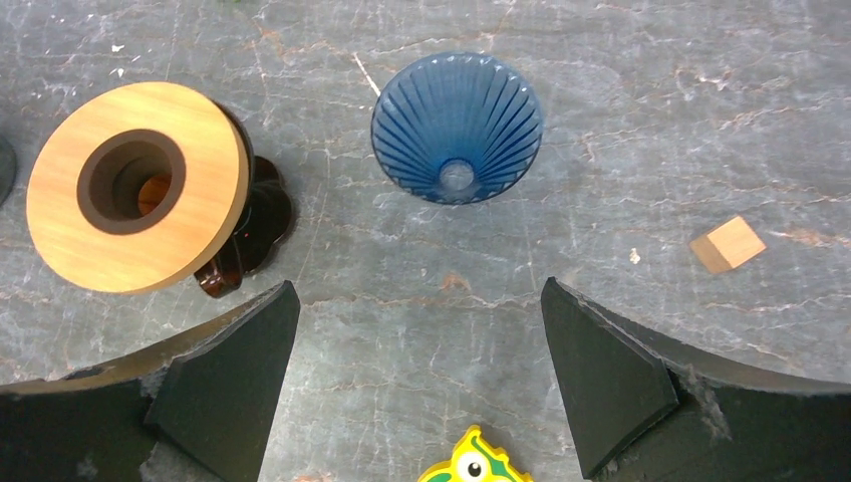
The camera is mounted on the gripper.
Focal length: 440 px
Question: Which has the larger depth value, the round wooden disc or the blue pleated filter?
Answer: the blue pleated filter

